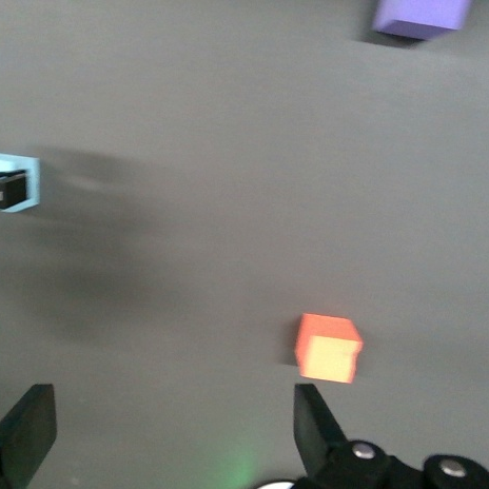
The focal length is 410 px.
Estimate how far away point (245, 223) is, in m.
0.533
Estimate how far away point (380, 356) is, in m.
0.577
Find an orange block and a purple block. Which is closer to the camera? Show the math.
Orange block: at (330, 343), depth: about 51.4 cm
Purple block: at (426, 20), depth: about 39.5 cm
Compare the depths: 39.5 < 51.4
Closer: purple block
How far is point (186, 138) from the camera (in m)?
0.505
